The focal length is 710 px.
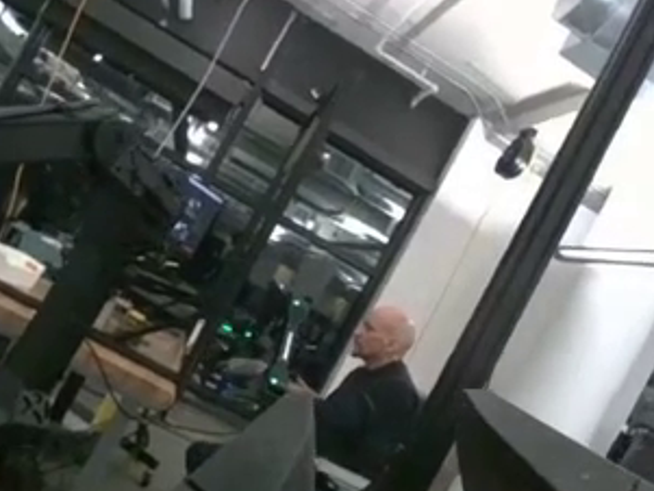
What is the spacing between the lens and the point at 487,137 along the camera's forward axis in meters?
5.062

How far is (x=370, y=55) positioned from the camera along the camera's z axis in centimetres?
497.5

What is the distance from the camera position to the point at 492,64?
4.446 m

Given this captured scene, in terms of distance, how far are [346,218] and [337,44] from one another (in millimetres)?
1206

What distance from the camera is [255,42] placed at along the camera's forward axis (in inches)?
192.08

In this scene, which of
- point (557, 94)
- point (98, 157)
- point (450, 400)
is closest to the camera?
point (98, 157)

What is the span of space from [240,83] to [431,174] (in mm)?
1482

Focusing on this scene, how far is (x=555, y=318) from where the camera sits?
4.417 metres

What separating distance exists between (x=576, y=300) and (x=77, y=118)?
422.9cm

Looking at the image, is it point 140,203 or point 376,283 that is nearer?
point 140,203

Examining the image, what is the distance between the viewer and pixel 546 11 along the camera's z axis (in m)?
3.700

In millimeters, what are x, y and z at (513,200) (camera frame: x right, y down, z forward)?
(1328, -312, 5030)

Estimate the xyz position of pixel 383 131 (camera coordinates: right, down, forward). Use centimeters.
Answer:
(40.2, -80.2, 507.4)

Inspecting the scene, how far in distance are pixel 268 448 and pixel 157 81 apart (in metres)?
4.915

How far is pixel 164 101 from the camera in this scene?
4750mm

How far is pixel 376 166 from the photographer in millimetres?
5131

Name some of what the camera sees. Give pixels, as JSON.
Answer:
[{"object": "person", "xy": [376, 392]}]

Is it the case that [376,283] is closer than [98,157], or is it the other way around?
[98,157]
